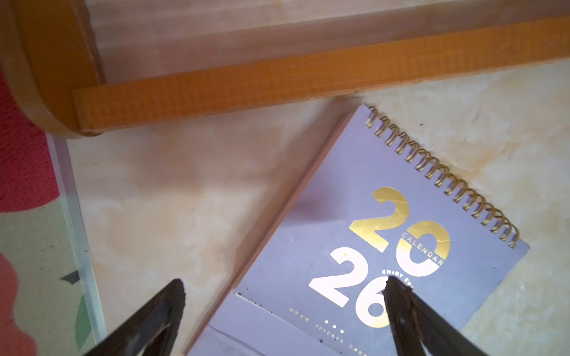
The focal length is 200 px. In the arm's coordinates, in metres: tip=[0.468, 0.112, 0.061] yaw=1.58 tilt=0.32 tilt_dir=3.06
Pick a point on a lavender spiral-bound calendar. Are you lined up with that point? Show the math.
Lavender spiral-bound calendar: pixel (381, 215)
Spot straight below the gripper: (280, 248)
Gap right in the picture ≈ 0.065 m
Gap up in the picture ≈ 0.020 m
Picture right, in the arm's axes = (cos(yaw), sin(yaw)) = (cos(1.58), sin(1.58)) = (-0.009, 1.000)
Picture up, in the arm's axes = (-sin(yaw), cos(yaw)) = (-1.000, -0.009)
Move = gap right × picture right + gap up × picture up = 0.065 × (-0.009, 1.000) + 0.020 × (-1.000, -0.009) = (-0.021, 0.065) m
Goal = tip + move = (0.468, 0.112) + (-0.021, 0.065) = (0.447, 0.177) m
Distance to move = √((-0.021)² + 0.065²) = 0.068 m
Lined up (within 0.02 m)? 0.068 ≥ 0.02, so no
